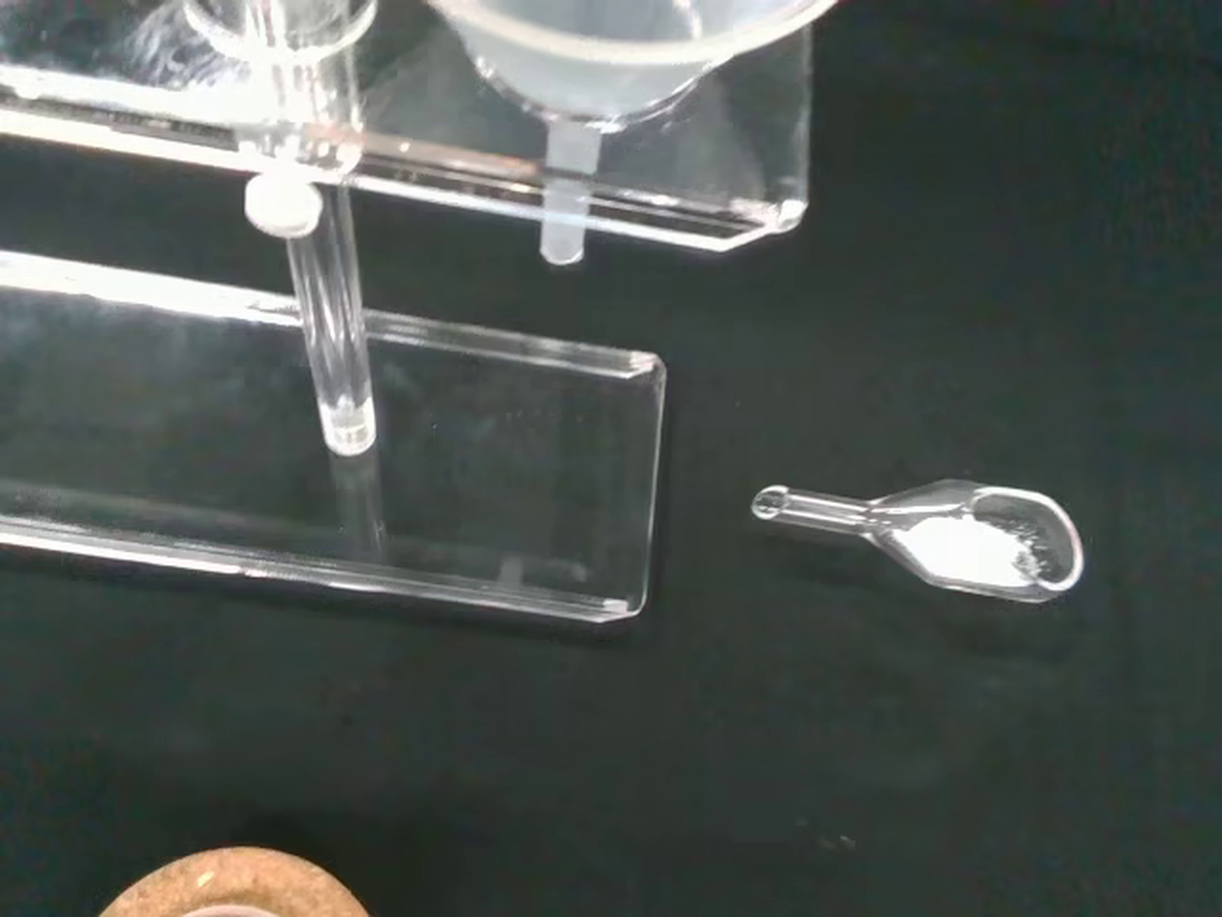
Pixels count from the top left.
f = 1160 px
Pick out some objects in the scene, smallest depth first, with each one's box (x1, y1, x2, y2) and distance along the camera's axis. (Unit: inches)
1. white plastic funnel: [430, 0, 836, 264], 6.9 in
2. clear acrylic rack: [0, 0, 834, 623], 14.5 in
3. glass weighing scoop: [752, 480, 1085, 602], 14.9 in

